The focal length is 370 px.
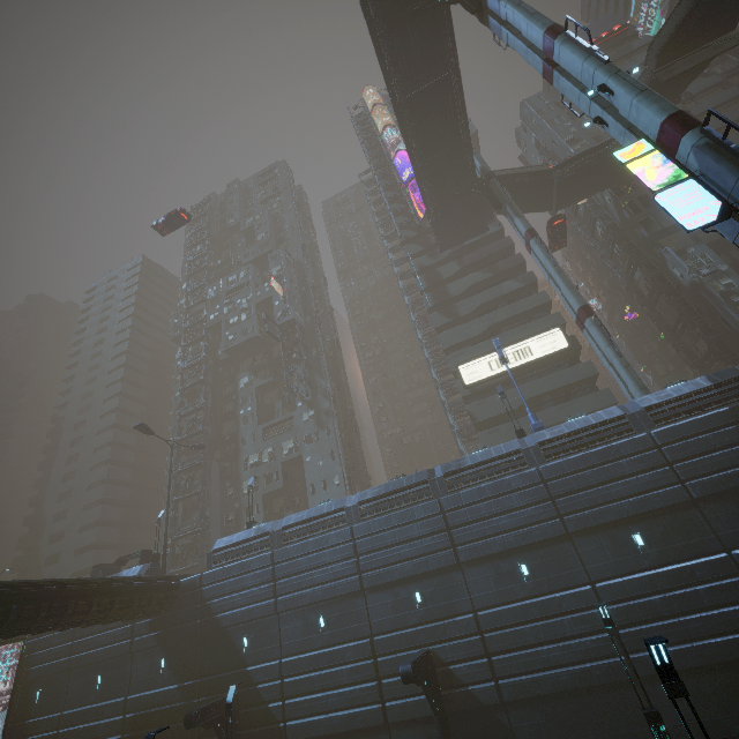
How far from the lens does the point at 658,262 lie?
36.5 meters

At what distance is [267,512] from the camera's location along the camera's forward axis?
43719 mm

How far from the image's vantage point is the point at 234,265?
6650 cm

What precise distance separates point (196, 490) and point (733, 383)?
4958 centimetres

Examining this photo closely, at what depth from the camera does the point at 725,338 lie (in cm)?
3191

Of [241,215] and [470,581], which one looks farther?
[241,215]

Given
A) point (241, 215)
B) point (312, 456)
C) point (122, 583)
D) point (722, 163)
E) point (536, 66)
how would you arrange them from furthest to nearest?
point (241, 215) → point (312, 456) → point (122, 583) → point (536, 66) → point (722, 163)

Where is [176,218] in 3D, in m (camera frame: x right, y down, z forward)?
(-21.38, -16.66, 40.84)

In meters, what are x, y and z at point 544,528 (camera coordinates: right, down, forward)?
(9.38, 8.51, 19.81)

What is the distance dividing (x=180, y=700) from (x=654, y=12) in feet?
346

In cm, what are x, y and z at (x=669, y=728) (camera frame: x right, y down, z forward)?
(1246, 1490, 1536)

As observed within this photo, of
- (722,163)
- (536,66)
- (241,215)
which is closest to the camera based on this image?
(722,163)

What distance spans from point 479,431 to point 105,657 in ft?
115

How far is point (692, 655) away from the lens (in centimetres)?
1584

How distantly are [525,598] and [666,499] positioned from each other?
8.64 metres

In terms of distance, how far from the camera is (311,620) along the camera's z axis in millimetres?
22422

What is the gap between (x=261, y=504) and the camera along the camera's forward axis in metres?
43.3

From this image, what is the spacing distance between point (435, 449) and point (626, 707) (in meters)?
47.6

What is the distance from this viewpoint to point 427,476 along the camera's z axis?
23953 mm

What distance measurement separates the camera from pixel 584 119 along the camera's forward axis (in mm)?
48188

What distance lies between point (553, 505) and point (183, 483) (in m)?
43.9

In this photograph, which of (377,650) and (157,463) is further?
(157,463)

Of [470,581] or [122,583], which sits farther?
[122,583]
